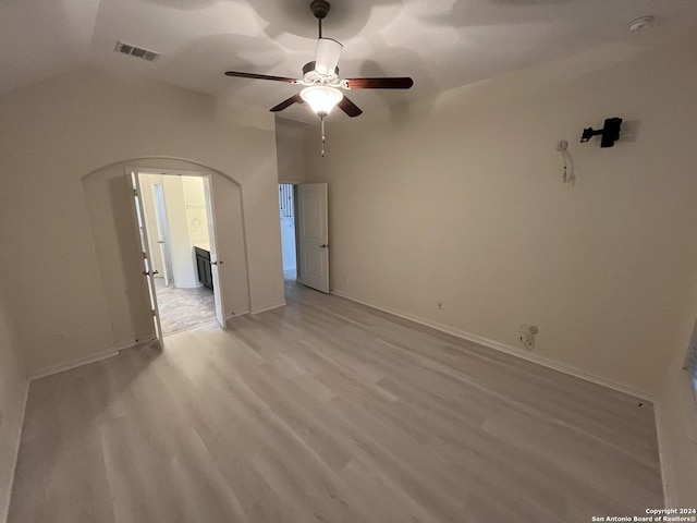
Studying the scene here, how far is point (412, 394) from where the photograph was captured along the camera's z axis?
2.55m

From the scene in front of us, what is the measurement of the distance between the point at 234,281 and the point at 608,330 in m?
4.44

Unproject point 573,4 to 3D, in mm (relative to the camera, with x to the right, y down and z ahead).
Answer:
(1447, -1650, 1806)

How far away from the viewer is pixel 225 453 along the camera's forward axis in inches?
77.1

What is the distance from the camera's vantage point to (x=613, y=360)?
8.51ft

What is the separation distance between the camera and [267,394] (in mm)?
2555

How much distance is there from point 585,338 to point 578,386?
46cm

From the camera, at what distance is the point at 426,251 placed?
3.80m

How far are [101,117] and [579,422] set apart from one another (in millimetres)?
5171

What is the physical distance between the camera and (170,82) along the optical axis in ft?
10.2

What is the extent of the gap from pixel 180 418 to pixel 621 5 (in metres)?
4.29

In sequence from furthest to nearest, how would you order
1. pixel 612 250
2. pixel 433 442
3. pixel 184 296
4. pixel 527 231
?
1. pixel 184 296
2. pixel 527 231
3. pixel 612 250
4. pixel 433 442

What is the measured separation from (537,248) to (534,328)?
2.82ft

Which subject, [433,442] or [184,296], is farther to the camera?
[184,296]

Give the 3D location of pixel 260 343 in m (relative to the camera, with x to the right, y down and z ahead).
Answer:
(-1.08, 1.02, 3.47)

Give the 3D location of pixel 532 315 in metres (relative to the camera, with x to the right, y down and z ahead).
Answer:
(1.97, 0.58, 3.01)

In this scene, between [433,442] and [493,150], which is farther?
[493,150]

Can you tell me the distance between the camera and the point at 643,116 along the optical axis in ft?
7.30

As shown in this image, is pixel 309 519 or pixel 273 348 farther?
pixel 273 348

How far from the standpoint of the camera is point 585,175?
2.53 metres

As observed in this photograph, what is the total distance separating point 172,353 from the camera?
3244 mm

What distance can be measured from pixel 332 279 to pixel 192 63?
3705 millimetres

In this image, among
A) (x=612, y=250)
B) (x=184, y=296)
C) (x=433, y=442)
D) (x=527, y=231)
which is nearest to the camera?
(x=433, y=442)
